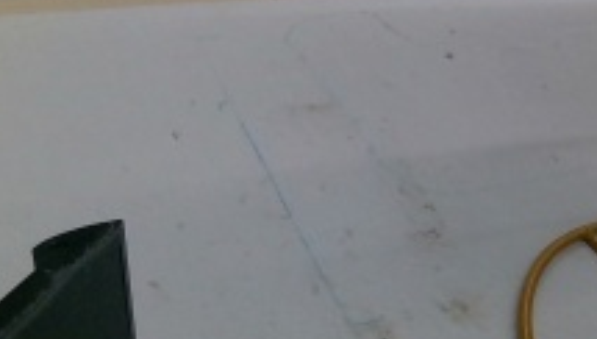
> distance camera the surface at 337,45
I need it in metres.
roughly 0.393 m
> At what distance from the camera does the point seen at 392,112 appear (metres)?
roughly 0.338 m
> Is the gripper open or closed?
Can't tell from this view.
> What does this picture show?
A pale, smudged surface with a thin blue line on it, a dark angular piece at the lower left and part of a gold-coloured ring-like object at the lower right.
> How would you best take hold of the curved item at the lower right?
Grip its rim gently.
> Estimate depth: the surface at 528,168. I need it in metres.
roughly 0.309 m
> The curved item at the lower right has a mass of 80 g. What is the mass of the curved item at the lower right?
80 g
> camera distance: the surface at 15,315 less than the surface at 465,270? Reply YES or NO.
YES
